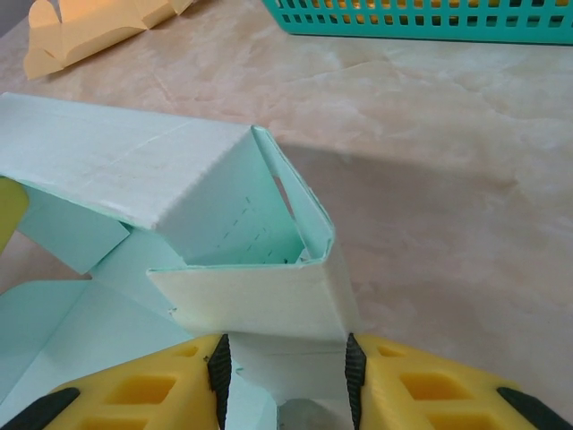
If you ran np.flipud on the photo, which side would the paper box at (190,219) appear on, left or right?
Answer: left
Suppose the image were accidentally flipped top-to-bottom. On which side of centre would the paper box at (190,219) then be, right or left?
Answer: left
Sliding the green basket at (517,21) straight sideways out of the frame, which way is the shorter trip, right or left?
Answer: right
